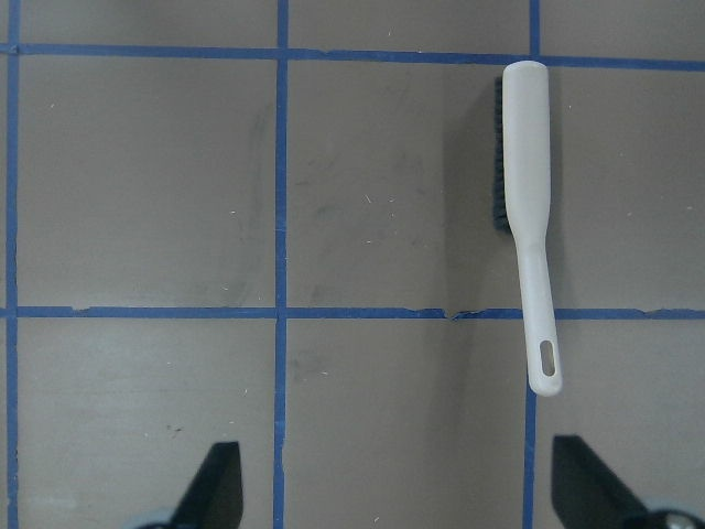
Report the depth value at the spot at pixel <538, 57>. About 0.476m from the camera.
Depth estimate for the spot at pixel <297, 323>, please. The spot at pixel <297, 323> sits about 0.475m away.
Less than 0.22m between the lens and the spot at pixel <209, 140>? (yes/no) No.
